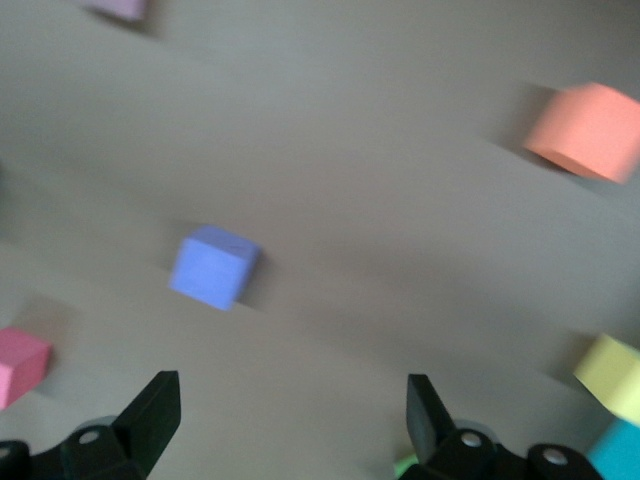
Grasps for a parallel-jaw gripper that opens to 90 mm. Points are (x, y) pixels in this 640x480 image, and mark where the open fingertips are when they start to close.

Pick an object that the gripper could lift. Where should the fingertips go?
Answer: [[201, 223], [247, 293]]

